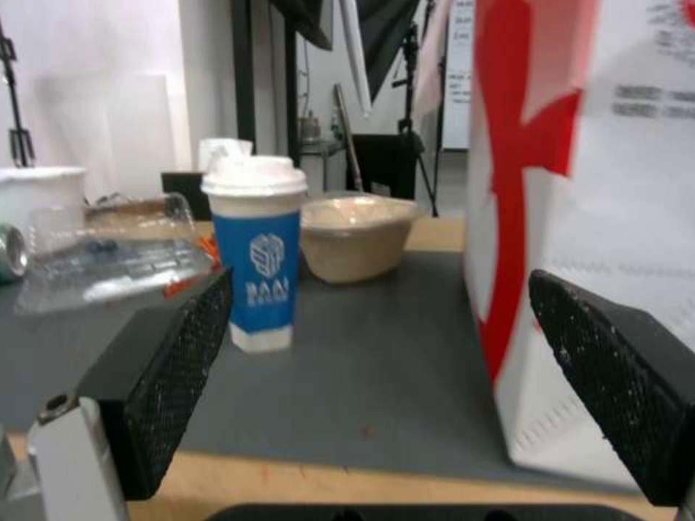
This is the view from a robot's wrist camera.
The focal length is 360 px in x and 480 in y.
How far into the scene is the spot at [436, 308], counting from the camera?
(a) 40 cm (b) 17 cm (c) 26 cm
a
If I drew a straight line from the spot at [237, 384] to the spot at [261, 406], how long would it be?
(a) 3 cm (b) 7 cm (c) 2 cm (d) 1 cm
a
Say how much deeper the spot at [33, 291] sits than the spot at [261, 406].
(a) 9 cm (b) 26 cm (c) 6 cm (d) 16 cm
d
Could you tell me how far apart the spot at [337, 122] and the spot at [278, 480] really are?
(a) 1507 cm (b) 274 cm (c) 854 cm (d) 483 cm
b
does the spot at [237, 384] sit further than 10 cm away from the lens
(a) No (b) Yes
b
